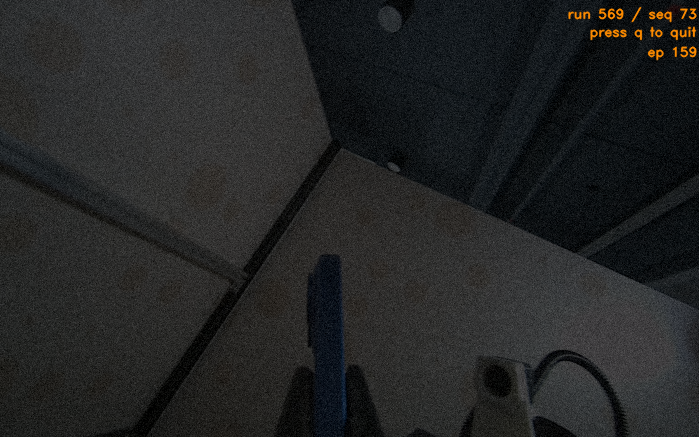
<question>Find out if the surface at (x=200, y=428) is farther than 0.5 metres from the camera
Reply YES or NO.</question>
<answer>YES</answer>
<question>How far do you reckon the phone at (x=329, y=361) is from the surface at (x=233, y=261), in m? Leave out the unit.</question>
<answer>0.831</answer>
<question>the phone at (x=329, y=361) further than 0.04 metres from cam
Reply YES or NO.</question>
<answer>YES</answer>
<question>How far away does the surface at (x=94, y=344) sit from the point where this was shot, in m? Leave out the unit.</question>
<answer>0.578</answer>
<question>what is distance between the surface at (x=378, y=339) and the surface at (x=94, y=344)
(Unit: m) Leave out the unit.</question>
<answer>0.619</answer>
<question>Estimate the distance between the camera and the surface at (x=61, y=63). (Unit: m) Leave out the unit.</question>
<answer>0.356</answer>
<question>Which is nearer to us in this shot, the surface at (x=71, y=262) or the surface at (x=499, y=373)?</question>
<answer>surface at (x=499, y=373)</answer>
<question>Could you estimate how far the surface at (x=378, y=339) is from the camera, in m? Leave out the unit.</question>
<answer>0.800</answer>
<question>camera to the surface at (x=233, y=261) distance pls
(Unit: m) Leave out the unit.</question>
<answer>0.842</answer>
